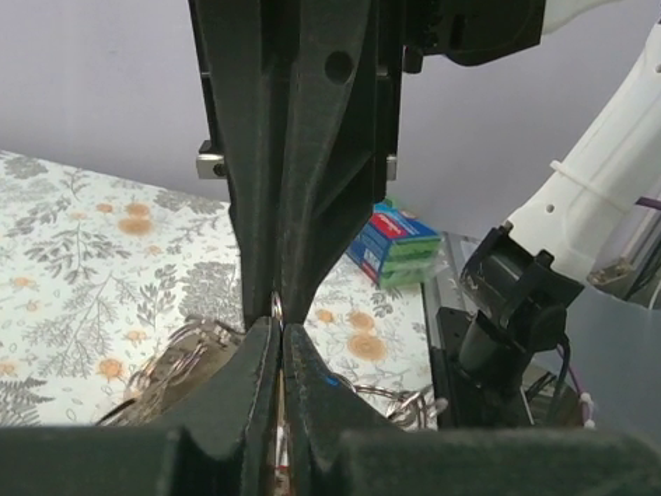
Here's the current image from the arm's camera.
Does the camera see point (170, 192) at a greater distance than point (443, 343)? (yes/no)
Yes
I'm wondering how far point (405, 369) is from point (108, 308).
Estimated: 28.7 cm.
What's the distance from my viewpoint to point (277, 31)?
The depth is 16.5 cm.
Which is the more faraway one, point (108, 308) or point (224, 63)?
Looks like point (108, 308).
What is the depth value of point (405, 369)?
It's roughly 52.8 cm from the lens.
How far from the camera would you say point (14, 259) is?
Point (14, 259) sits about 52.7 cm away.
